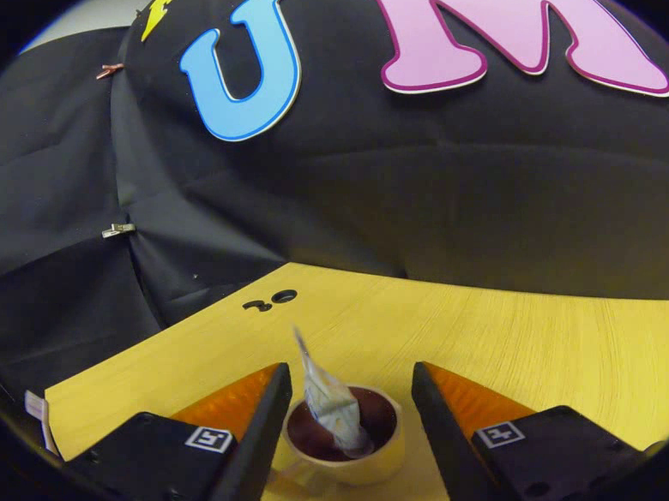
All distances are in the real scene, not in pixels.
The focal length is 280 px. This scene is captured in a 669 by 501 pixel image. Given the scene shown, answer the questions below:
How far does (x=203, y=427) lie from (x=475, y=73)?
38.1 centimetres

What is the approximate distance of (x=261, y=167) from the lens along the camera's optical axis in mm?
487

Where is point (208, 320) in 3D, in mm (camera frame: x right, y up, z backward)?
(-251, -159, -494)

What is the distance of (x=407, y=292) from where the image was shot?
44.1 centimetres

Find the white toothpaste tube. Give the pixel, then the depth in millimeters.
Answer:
[328,402], 129 millimeters

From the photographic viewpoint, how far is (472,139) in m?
0.27

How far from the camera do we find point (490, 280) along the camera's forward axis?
1.249ft

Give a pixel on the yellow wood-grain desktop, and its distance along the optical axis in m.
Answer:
(559, 361), 0.206 m

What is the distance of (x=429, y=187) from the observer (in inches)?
13.68

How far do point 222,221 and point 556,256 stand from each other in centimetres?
70.5

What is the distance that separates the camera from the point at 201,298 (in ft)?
2.54

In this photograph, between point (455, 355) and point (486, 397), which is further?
point (455, 355)

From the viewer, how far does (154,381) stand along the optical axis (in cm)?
33.1

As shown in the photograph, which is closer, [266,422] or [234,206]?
[266,422]

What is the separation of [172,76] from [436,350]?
0.79 m

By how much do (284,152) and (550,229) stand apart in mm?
428

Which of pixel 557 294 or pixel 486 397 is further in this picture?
pixel 557 294

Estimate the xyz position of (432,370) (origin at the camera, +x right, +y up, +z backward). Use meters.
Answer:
(0.052, -0.073, -0.128)

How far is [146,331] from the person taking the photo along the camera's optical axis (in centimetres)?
74.9
